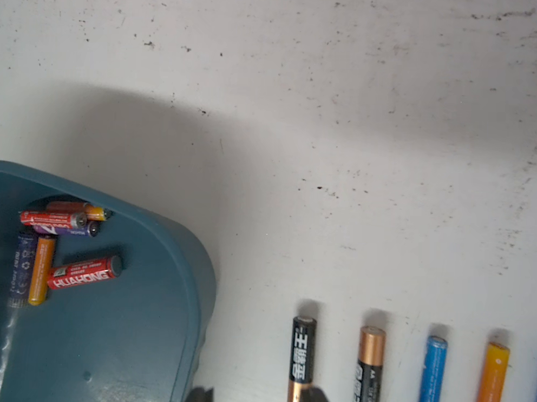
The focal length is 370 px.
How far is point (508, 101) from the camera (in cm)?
19.9
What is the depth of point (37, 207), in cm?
24.3
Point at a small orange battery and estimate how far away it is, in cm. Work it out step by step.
Pixel: (45, 247)
Opposite edges: (36, 305), (48, 235)
Size in pixels = sqrt((48 - 36)**2 + (305 - 235)**2) = 71 px
Real size ~ 4.5 cm
Distance = focal length * real size / size in pixels = 370 * 4.5 / 71 = 23.5 cm
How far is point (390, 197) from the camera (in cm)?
21.0
